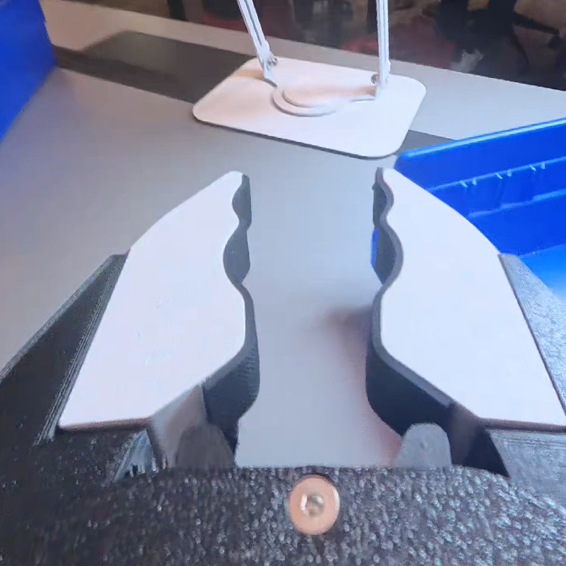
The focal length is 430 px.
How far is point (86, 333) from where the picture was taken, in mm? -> 81 mm.
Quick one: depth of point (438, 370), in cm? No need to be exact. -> 7 cm.
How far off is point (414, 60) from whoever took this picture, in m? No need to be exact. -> 1.59 m.
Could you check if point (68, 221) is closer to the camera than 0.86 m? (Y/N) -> Y.
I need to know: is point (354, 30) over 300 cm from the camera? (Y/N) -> N.
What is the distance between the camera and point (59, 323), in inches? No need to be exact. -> 3 in.
